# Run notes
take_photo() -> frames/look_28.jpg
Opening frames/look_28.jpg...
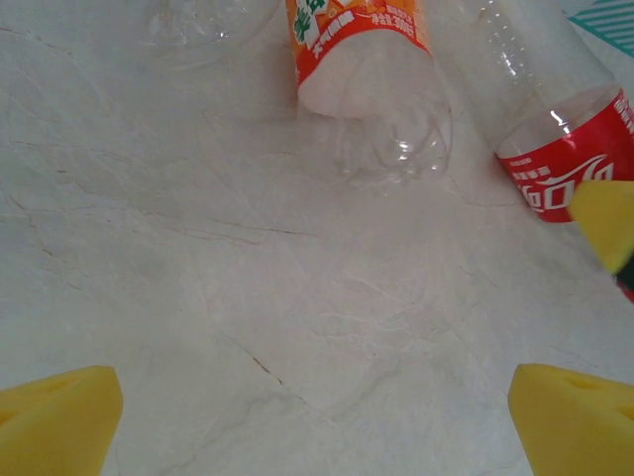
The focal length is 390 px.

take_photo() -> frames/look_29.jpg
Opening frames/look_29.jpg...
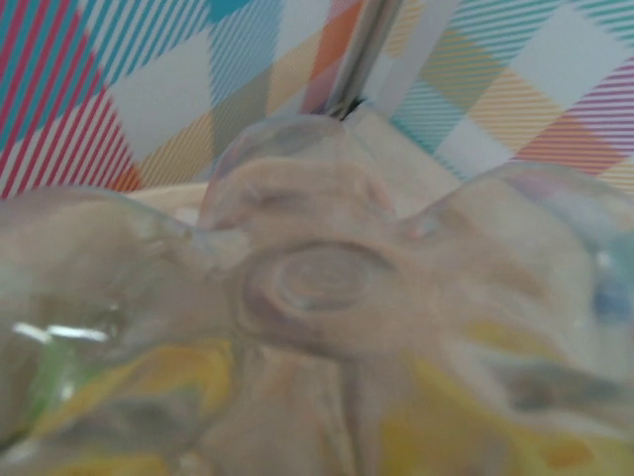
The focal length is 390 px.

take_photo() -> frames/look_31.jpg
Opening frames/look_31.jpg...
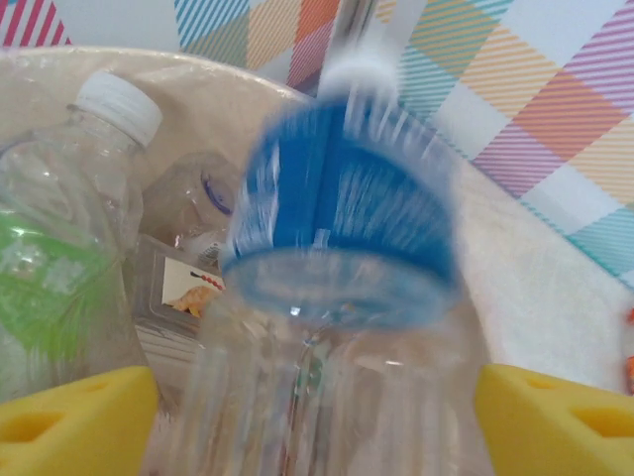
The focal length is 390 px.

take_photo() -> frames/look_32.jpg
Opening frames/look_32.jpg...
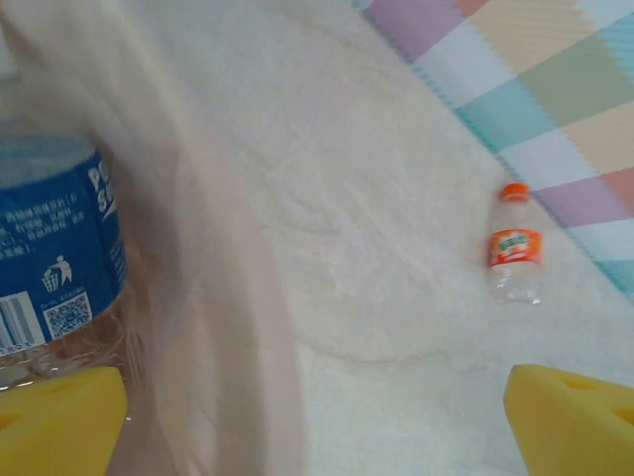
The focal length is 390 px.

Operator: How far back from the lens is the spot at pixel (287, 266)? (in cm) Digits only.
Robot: 39.0
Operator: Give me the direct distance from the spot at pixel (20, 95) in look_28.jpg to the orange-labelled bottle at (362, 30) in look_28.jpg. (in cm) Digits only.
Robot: 12.6
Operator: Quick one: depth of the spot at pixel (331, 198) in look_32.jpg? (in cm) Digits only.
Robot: 41.9
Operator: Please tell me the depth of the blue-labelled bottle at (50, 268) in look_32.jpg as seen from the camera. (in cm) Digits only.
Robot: 9.8
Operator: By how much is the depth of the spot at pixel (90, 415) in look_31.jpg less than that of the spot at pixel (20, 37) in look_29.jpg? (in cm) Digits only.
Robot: 10.8
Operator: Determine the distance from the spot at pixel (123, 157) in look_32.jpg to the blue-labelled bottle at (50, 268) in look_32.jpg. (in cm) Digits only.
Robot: 27.2
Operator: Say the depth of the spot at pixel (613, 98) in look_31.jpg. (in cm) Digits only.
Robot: 41.7
